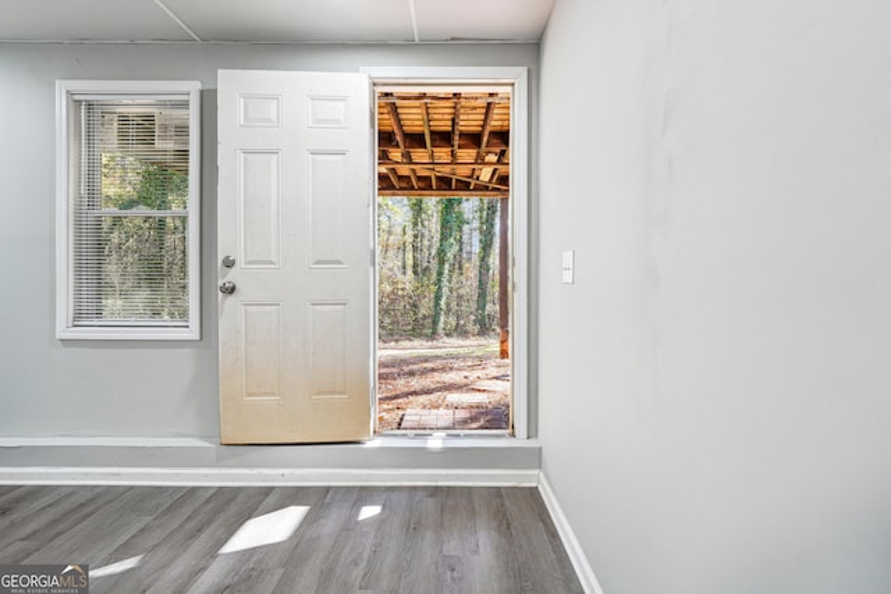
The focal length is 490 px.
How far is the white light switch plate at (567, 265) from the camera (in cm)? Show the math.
Endpoints: (568, 250), (568, 284)
Real size ≈ 13.8 cm
Size in pixels = 284 - 250 = 34 px
Depth = focal length * real size / size in pixels = 490 * 13.8 / 34 = 198.9 cm
